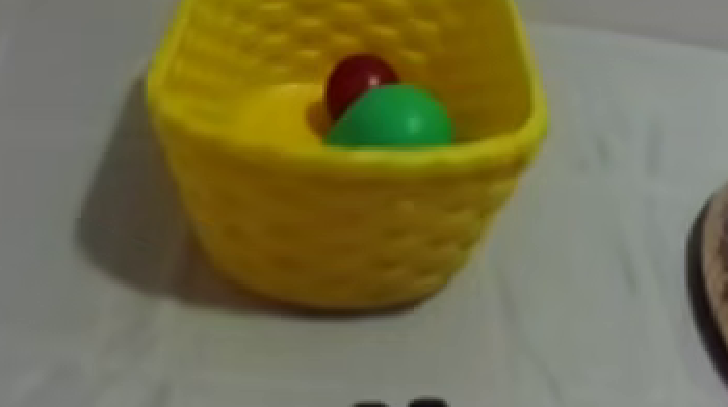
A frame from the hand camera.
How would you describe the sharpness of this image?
Soft and somewhat blurry
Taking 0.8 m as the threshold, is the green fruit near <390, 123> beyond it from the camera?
No.
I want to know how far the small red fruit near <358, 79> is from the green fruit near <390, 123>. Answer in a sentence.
The distance is about 0.070 m.
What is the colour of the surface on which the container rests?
The surface is a greyish white.
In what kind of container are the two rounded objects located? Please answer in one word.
Basket
